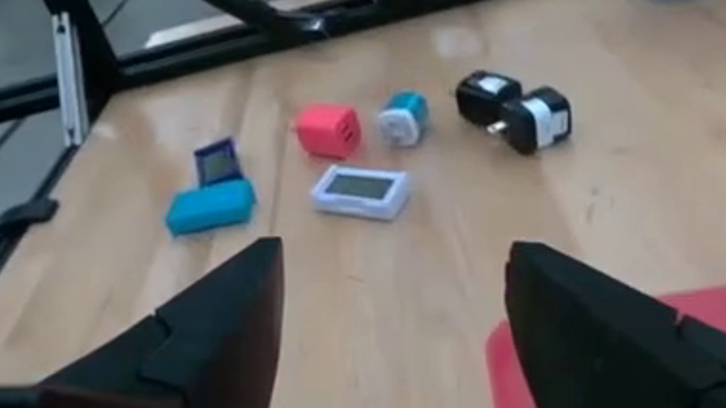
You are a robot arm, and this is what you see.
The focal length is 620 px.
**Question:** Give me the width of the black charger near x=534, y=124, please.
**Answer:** 4.7cm

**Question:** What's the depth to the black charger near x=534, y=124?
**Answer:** 40.9cm

